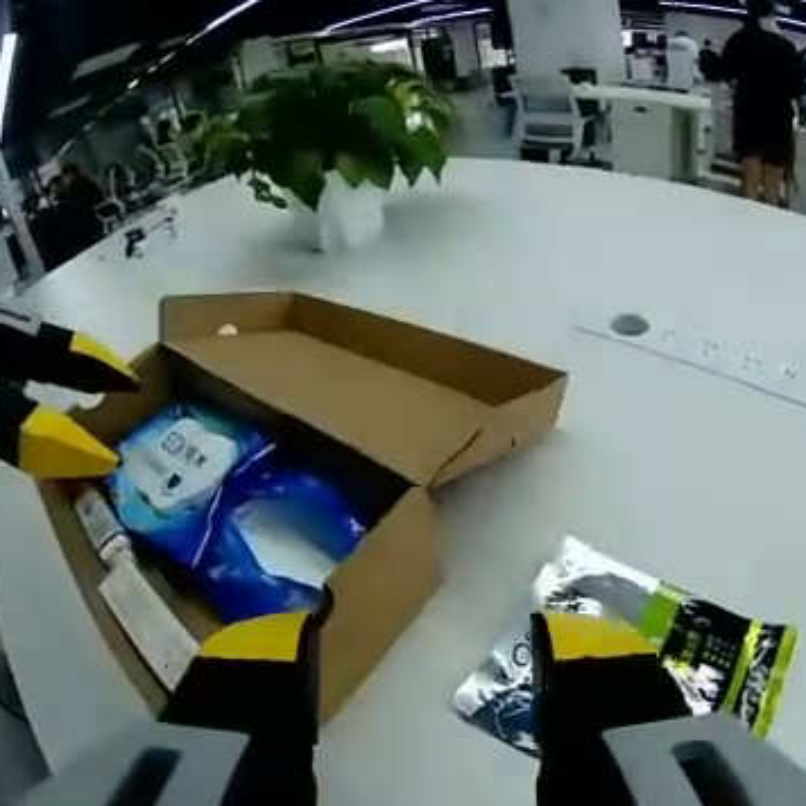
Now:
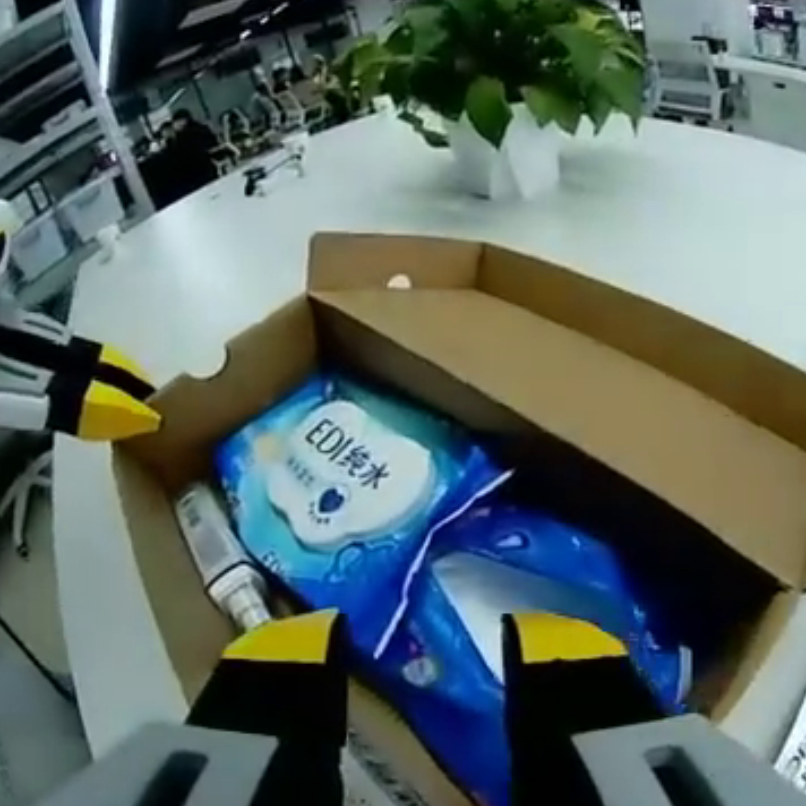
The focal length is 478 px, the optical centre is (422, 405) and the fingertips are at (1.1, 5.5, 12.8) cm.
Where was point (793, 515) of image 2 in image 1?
[445, 442]
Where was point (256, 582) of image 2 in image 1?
[129, 544]
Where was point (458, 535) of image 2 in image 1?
[242, 486]
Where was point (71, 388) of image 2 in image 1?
[9, 412]
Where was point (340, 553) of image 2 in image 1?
[180, 514]
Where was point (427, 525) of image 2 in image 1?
[222, 482]
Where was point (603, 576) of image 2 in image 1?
[325, 500]
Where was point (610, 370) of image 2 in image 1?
[367, 377]
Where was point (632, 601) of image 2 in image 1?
[346, 514]
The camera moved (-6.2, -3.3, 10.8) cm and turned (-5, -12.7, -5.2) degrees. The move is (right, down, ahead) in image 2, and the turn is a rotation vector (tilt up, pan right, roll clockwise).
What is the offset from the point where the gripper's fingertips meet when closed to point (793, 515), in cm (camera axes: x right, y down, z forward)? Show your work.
Match in image 1: (445, 442)
Lens distortion: too large to triangulate
Depth by eye ~ 13.4 cm
Right of the camera ~ 13.7 cm
Down from the camera ~ 4.1 cm
From the fingertips = (right, down, depth) - fingertips = (13.7, 4.1, 13.4) - (1.1, 5.5, 12.8) = (12.6, -1.4, 0.6) cm
Between the fingers? no
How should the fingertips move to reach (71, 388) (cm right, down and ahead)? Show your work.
Match in image 1: (9, 412)
Lens distortion: too large to triangulate
Depth by eye ~ 19.7 cm
Right of the camera ~ -18.1 cm
Down from the camera ~ -0.9 cm
From the fingertips = (right, down, depth) - fingertips = (-18.1, -0.9, 19.7) - (1.1, 5.5, 12.8) = (-19.2, -6.4, 6.9) cm
Between the fingers? no
